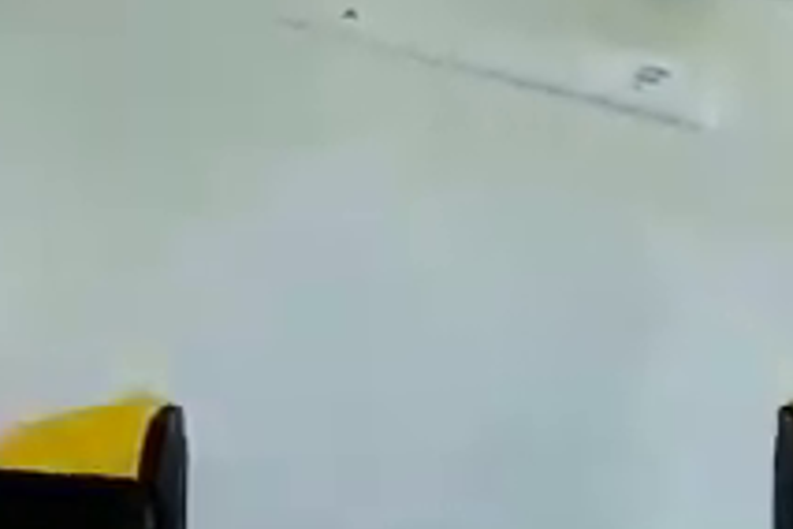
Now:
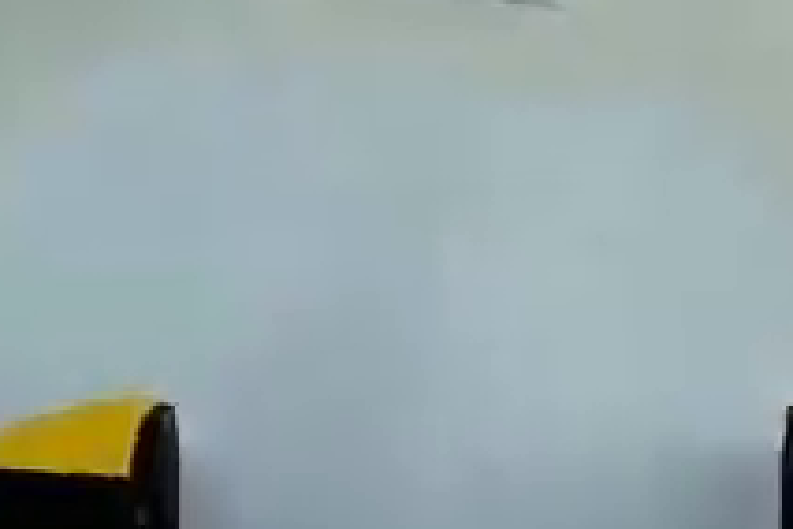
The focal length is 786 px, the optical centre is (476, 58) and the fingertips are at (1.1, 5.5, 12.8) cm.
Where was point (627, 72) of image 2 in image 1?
[753, 194]
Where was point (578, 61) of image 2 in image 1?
[711, 181]
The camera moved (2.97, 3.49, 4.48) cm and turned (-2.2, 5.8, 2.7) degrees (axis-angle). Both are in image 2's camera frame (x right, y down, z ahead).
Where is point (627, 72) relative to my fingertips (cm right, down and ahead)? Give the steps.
In image 1: (753, 194)
Lens distortion: too large to triangulate
Estimated depth: about 25.4 cm
Right of the camera = (x - centre x) * depth / focal length = (627 - 476) * 25.4 / 786 = 4.9 cm
Down from the camera = (y - centre y) * depth / focal length = (72 - 58) * 25.4 / 786 = 0.5 cm
Offset = (right, down, depth) - fingertips = (4.9, 0.5, 25.4) - (1.1, 5.5, 12.8) = (3.8, -5.0, 12.6) cm
Is that point where the fingertips would close? no
